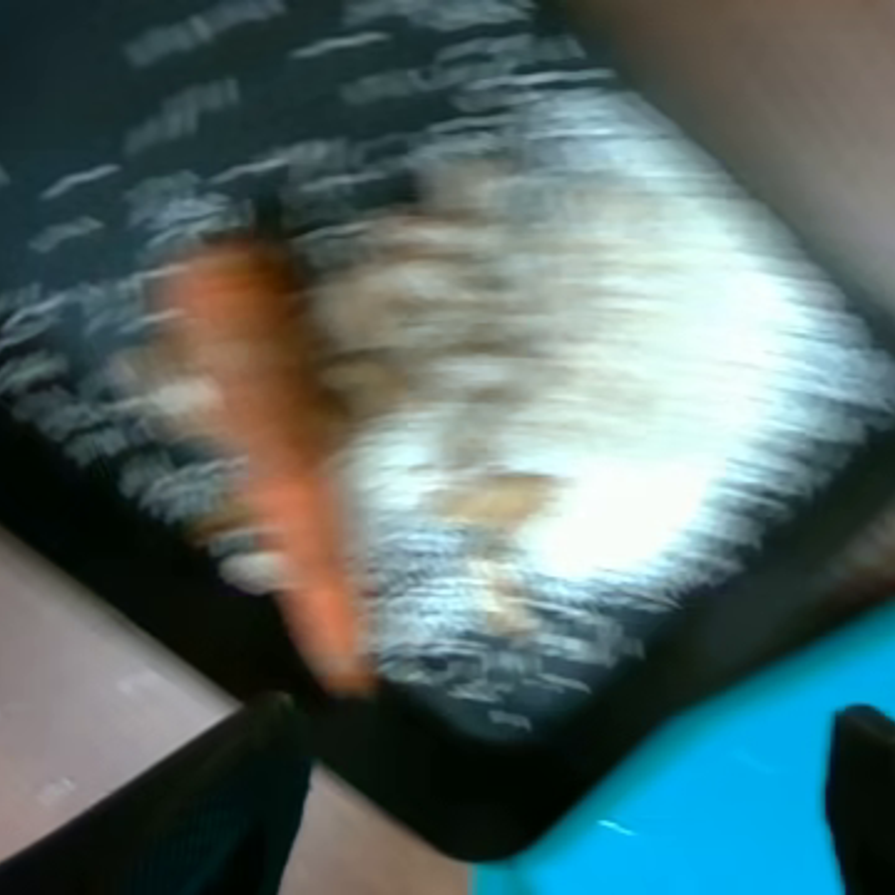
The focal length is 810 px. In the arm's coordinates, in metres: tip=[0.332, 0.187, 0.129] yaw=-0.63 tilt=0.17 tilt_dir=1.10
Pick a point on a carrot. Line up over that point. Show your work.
Carrot: pixel (232, 287)
Going straight down, the gripper lands at: (580, 439)
Offset right in the image: about -0.079 m
Offset up in the image: about 0.042 m
Image right, in the arm's axes = (cos(yaw), sin(yaw)) = (cos(-0.63), sin(-0.63)) = (0.808, -0.589)
Image up, in the arm's axes = (-sin(yaw), cos(yaw)) = (0.589, 0.808)
Move = offset right * image right + offset up * image up = -0.079 * (0.808, -0.589) + 0.042 * (0.589, 0.808) = (-0.039, 0.080) m
New position = tip + move = (0.332, 0.187) + (-0.039, 0.080) = (0.293, 0.267) m
Length of the move = sqrt((-0.039)^2 + 0.080^2) = 0.089 m
Already lined up (within 0.02 m)? 0.089 >= 0.02, so no
